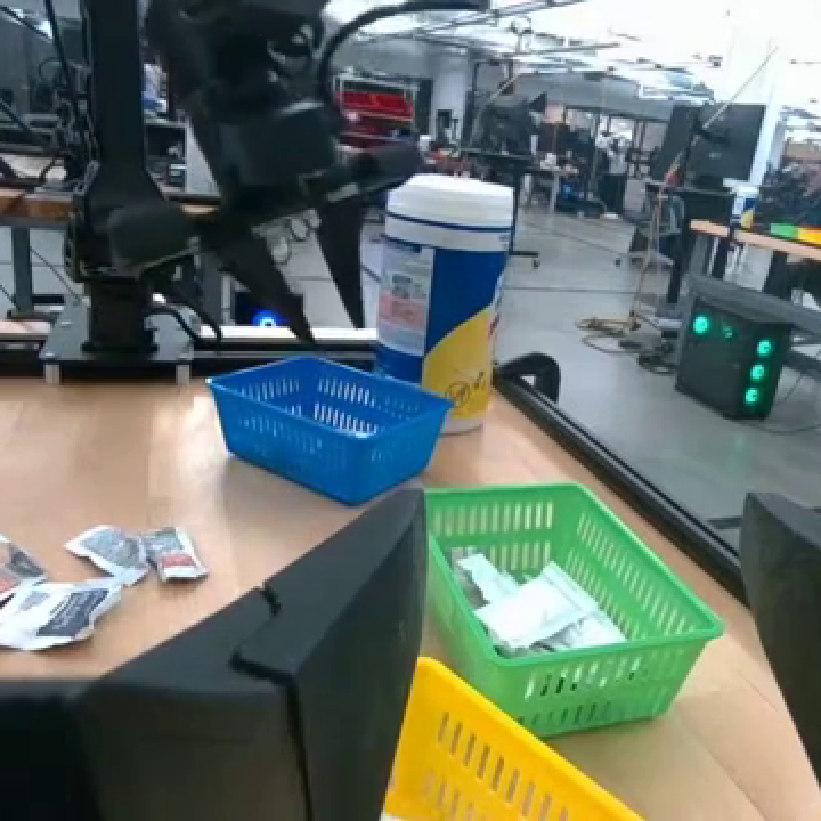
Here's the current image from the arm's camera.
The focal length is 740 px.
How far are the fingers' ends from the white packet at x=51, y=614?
36.1cm
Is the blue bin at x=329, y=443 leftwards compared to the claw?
yes
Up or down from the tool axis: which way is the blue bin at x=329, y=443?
down
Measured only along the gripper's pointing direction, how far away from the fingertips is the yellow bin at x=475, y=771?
10.7cm
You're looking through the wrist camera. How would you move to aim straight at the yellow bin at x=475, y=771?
2.2cm to the left, 15.8cm down
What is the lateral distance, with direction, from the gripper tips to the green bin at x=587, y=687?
2.6cm to the right
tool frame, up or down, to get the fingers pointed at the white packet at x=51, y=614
down
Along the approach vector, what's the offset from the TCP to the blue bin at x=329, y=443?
37.6cm
